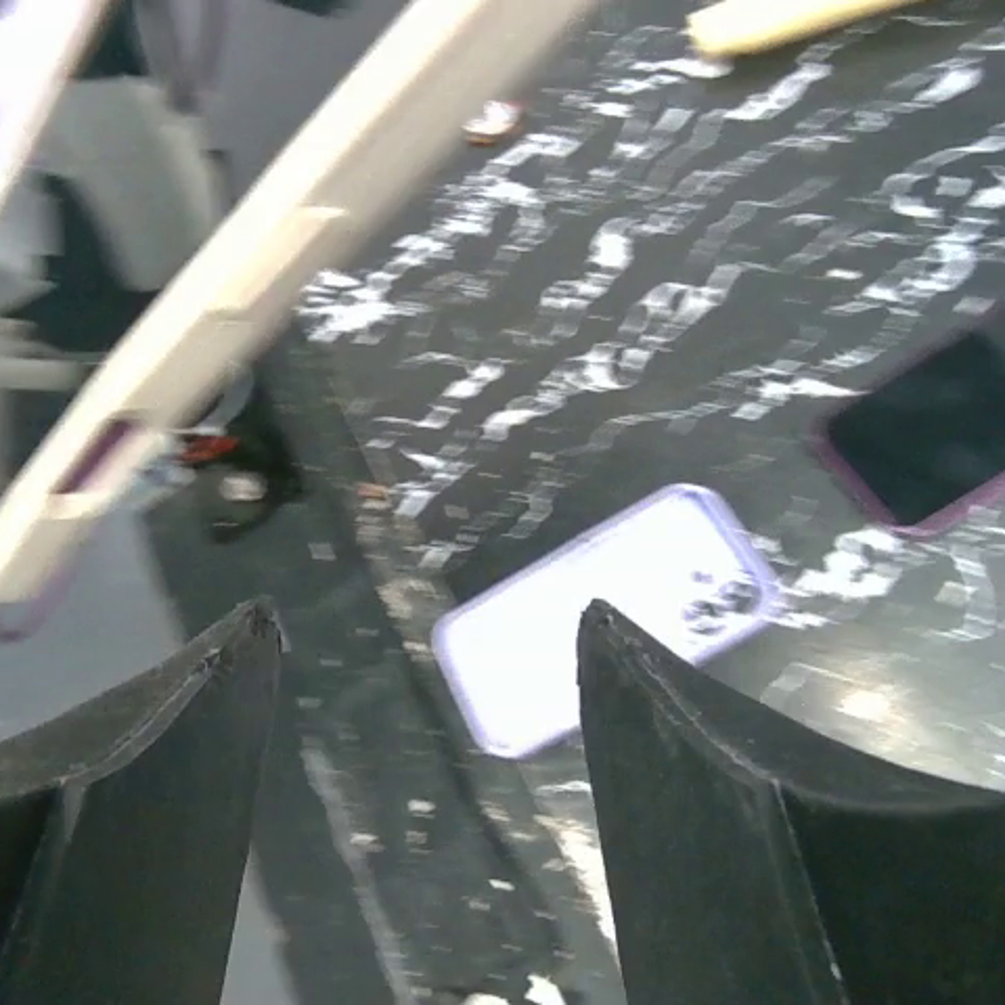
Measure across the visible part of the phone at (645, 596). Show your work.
Physical size: about 15.8 cm
Endpoints: (458, 700), (747, 540)
Size in the image = sqrt((747 - 458)^2 + (700 - 540)^2) = 330 px
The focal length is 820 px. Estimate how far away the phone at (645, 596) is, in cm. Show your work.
Depth = focal length * physical size / size in the image = 820 * 15.8 / 330 = 39.3 cm
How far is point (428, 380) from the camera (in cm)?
47.7
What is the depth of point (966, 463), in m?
0.359
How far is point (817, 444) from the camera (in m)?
0.387
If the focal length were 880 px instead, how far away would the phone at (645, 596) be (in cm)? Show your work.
Depth = focal length * physical size / size in the image = 880 * 15.8 / 330 = 42.1 cm
